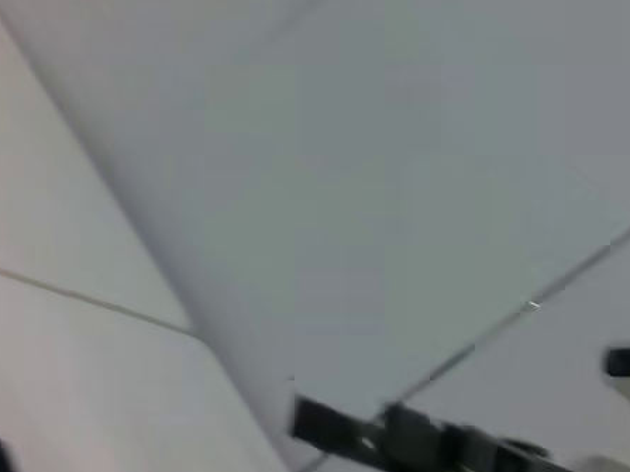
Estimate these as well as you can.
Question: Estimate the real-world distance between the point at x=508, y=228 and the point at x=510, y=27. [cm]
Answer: 19.4 cm

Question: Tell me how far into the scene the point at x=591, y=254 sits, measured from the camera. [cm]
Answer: About 77.2 cm.

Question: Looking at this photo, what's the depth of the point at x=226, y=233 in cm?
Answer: Maybe 86.3 cm.

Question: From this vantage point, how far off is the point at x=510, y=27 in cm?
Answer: It's 82.4 cm away.

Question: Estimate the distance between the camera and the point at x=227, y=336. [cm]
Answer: Roughly 84.6 cm from the viewpoint.

